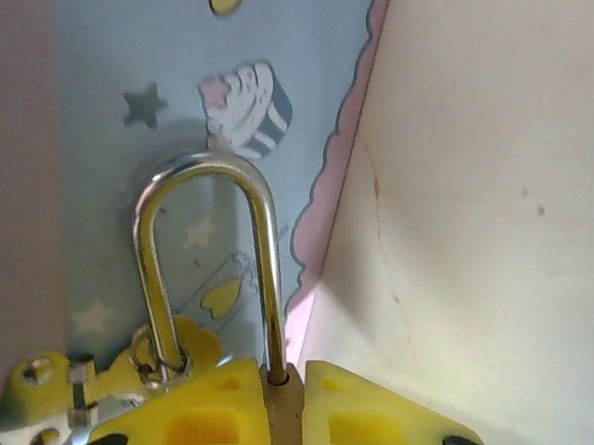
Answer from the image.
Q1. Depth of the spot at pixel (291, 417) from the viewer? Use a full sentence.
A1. The distance between the lens and the spot at pixel (291, 417) is 7.8 cm.

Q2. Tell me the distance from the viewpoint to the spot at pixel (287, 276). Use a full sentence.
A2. The spot at pixel (287, 276) lies at roughly 10.2 cm from the camera.

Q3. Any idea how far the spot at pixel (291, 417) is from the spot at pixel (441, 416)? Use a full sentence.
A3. The spot at pixel (291, 417) and the spot at pixel (441, 416) are 2.5 cm apart.

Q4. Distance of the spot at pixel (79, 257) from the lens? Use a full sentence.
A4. From the viewpoint of this photo, the spot at pixel (79, 257) is 6.6 cm away.

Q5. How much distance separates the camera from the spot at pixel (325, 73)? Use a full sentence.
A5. The spot at pixel (325, 73) sits 8.2 cm from the camera.

